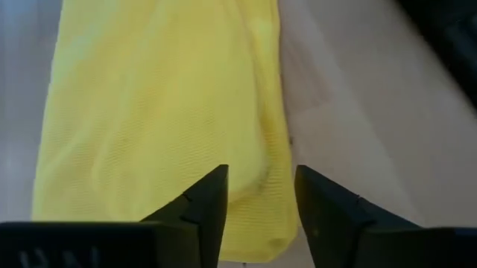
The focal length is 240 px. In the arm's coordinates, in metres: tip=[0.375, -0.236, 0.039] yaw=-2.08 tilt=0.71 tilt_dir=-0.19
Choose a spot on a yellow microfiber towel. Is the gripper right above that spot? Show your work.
Yellow microfiber towel: at (165, 109)
Where the gripper would land: (274, 187)
Error right in the image: about -0.077 m
Error up in the image: about 0.060 m
Image right, in the arm's axes = (cos(yaw), sin(yaw)) = (cos(-2.08), sin(-2.08)) = (-0.487, -0.873)
Image up, in the arm's axes = (-sin(yaw), cos(yaw)) = (0.873, -0.487)
Move = error right * image right + error up * image up = -0.077 * (-0.487, -0.873) + 0.060 * (0.873, -0.487) = (0.090, 0.038) m
Goal = tip + move = (0.375, -0.236) + (0.090, 0.038) = (0.465, -0.198) m
Distance to move = sqrt(0.090^2 + 0.038^2) = 0.098 m
Lined up (within 0.02 m)? 0.098 >= 0.02, so no
